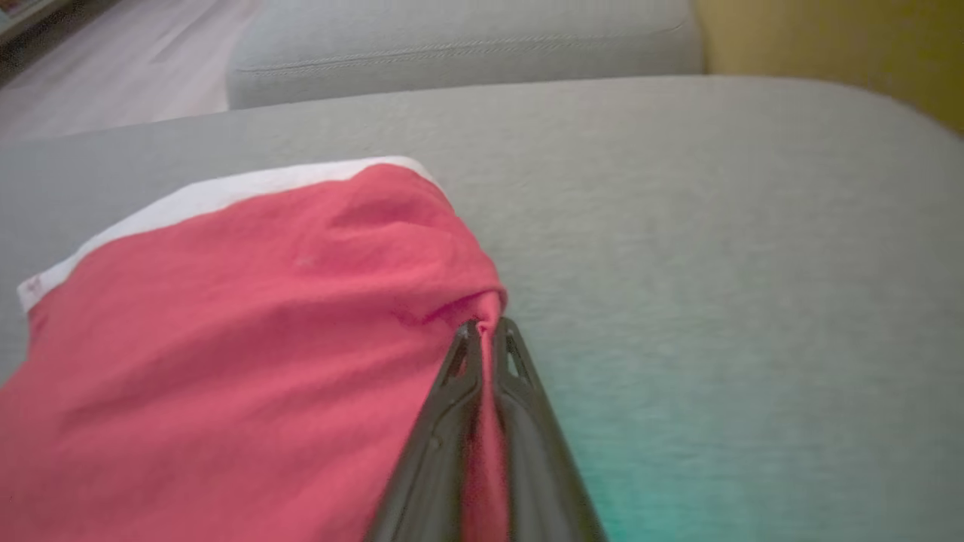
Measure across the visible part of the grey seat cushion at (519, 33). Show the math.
Physical span ≈ 53.1 cm
Edges: (232, 56), (694, 20)
Apparent span = √((694 - 232)² + (56 - 20)²) = 463 px
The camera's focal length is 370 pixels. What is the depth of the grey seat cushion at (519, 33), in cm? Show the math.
Depth = focal length · physical span / apparent span = 370 · 53.1 / 463 = 42.4 cm
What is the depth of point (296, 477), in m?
0.11
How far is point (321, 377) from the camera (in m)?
0.13
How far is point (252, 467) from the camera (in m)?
0.11
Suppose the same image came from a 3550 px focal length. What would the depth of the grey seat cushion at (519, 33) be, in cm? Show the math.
Depth = focal length · physical span / apparent span = 3550 · 53.1 / 463 = 407.1 cm
